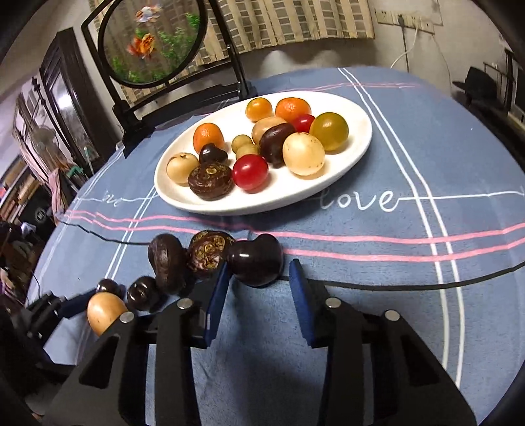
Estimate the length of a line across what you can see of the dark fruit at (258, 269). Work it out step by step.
True size ~ 3.0 cm
Opposite edges: (250, 240), (264, 286)
Size in the image = sqrt((264 - 250)**2 + (286 - 240)**2) = 48 px
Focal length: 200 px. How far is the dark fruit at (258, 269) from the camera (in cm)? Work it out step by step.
Distance = focal length * true size / size in the image = 200 * 3.0 / 48 = 12.5 cm
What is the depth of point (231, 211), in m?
0.138
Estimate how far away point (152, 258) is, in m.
0.135
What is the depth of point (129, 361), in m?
0.043
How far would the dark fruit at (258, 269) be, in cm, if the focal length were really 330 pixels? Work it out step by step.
Distance = focal length * true size / size in the image = 330 * 3.0 / 48 = 20.6 cm
